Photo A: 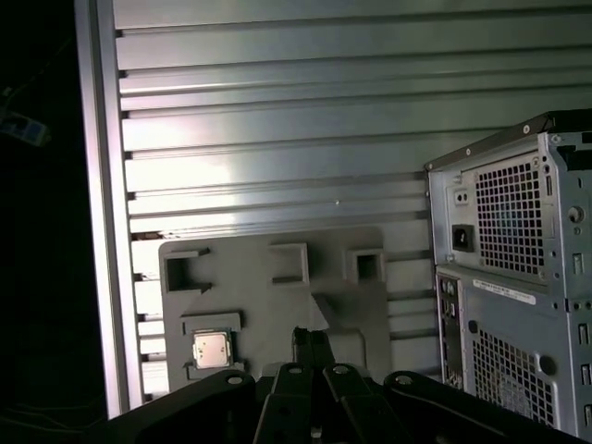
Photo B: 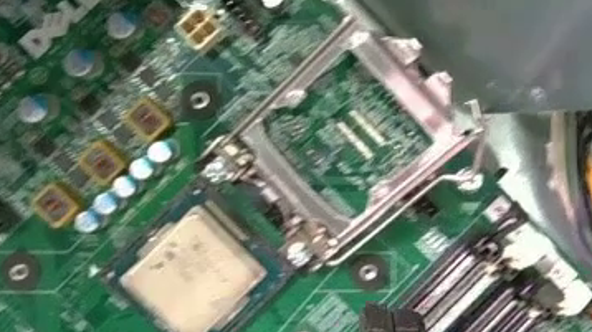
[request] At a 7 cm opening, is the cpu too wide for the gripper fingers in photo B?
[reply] No
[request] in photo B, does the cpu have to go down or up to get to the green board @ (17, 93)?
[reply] Up
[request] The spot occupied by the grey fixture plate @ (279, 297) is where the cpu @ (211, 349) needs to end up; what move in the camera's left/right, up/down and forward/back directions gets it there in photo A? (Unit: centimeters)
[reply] 6.2 cm right / 4.7 cm up / 1.4 cm forward
